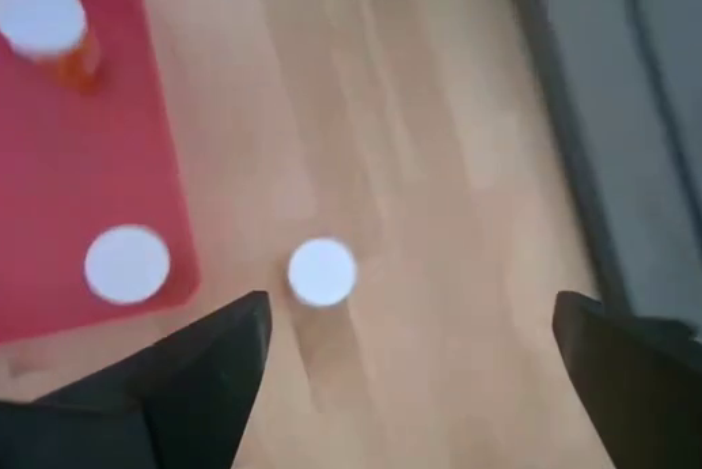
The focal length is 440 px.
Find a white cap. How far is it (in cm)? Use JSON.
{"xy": [128, 252], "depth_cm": 25.9}
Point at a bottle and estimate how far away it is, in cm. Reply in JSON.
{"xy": [44, 29], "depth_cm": 25.3}
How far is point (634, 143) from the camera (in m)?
0.445
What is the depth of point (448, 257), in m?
0.388
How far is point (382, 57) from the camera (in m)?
0.384
